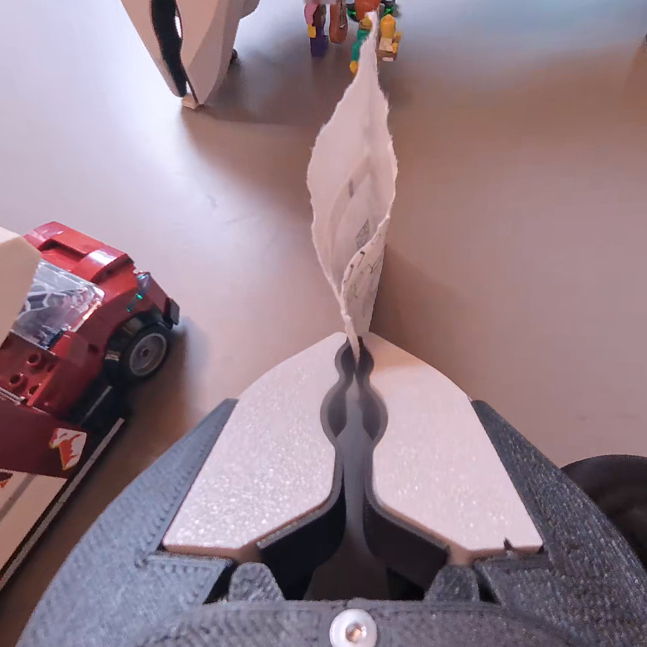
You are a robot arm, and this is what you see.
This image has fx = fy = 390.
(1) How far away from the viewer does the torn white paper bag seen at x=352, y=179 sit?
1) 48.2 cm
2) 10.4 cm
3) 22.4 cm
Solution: 2) 10.4 cm
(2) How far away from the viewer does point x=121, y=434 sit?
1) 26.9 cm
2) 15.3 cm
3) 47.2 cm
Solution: 2) 15.3 cm
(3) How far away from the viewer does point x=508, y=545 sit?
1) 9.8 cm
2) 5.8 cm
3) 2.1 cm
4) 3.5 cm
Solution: 2) 5.8 cm
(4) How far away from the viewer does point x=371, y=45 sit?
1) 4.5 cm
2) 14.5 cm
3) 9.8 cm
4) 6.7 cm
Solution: 3) 9.8 cm
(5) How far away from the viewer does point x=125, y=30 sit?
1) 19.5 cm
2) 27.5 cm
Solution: 2) 27.5 cm
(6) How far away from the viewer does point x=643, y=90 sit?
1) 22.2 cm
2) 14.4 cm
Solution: 1) 22.2 cm
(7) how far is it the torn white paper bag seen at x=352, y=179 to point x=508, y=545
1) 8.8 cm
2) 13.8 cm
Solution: 1) 8.8 cm
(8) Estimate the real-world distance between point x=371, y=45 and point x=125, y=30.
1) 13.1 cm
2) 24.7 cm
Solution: 2) 24.7 cm
